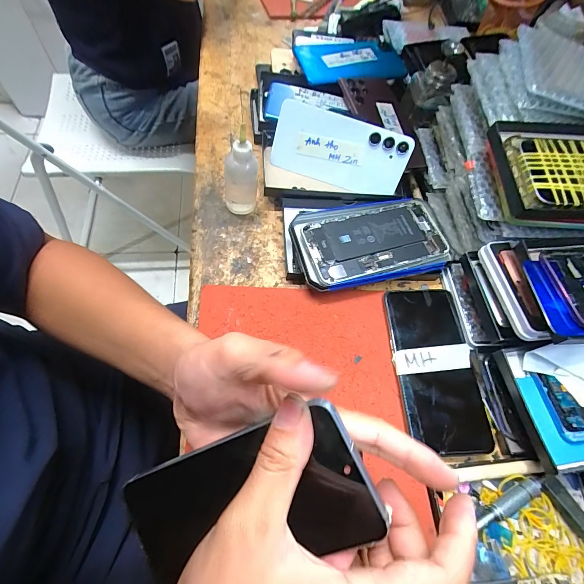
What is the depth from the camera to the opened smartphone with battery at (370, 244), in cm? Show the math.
Opposite edges: (297, 256), (441, 231)
Real size across the line of sight ≈ 16.1 cm
Size in the image = √((441 - 297)² + (256 - 231)²) = 146 px
Focal length ≈ 320 px
Distance from the camera = focal length · real size / size in the image = 320 · 16.1 / 146 = 35.3 cm
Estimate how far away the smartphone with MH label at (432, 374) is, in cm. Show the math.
Opposite edges: (412, 291), (457, 456)
Real size across the line of sight ≈ 16.7 cm
Size in the image = √((457 - 412)² + (456 - 291)²) = 171 px
Distance from the camera = focal length · real size / size in the image = 320 · 16.7 / 171 = 31.3 cm
